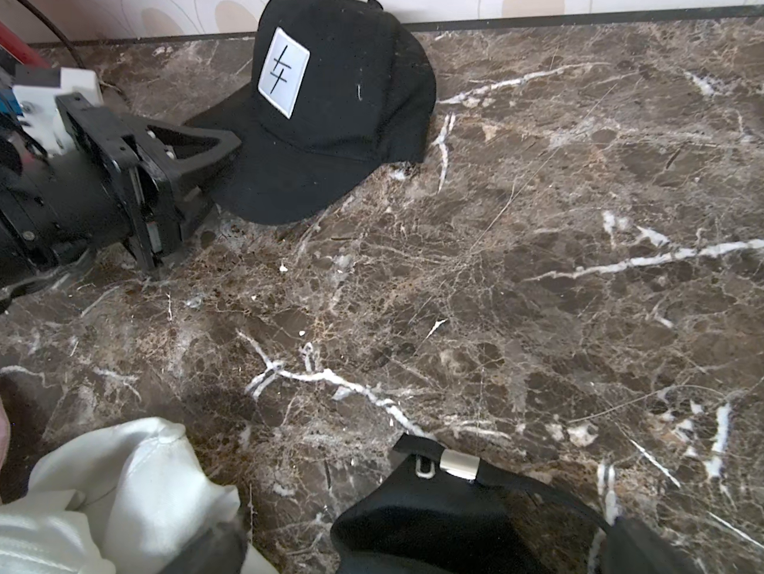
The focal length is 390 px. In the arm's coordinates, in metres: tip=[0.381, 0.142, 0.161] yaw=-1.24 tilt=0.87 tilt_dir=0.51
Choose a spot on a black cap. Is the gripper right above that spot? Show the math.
Black cap: at (332, 111)
Spot straight below the gripper: (476, 514)
Offset right in the picture ≈ -0.103 m
Offset up in the picture ≈ 0.268 m
Picture right, in the arm's axes = (cos(yaw), sin(yaw)) = (cos(-1.24), sin(-1.24)) = (0.325, -0.946)
Picture up, in the arm's axes = (-sin(yaw), cos(yaw)) = (0.946, 0.325)
Move = offset right × picture right + offset up × picture up = -0.103 × (0.325, -0.946) + 0.268 × (0.946, 0.325) = (0.220, 0.185) m
Goal = tip + move = (0.381, 0.142) + (0.220, 0.185) = (0.601, 0.327) m
Length of the move = √(0.220² + 0.185²) = 0.287 m
Lined up (within 0.02 m)? 0.287 ≥ 0.02, so no
